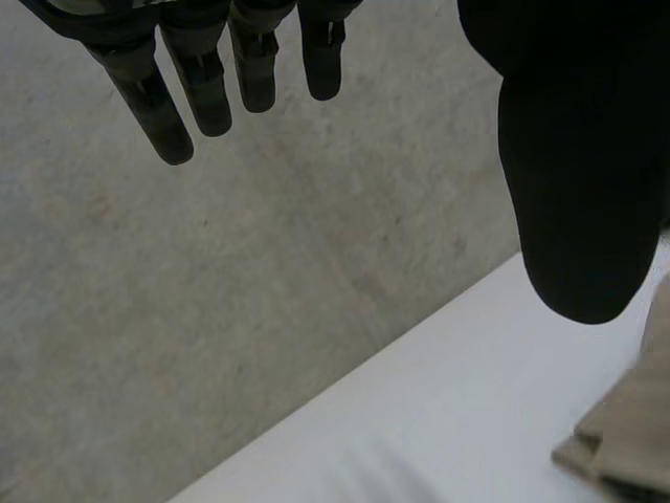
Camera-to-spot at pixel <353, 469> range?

405 mm.

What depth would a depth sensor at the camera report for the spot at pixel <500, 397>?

381 mm.

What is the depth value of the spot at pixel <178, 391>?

599 mm.

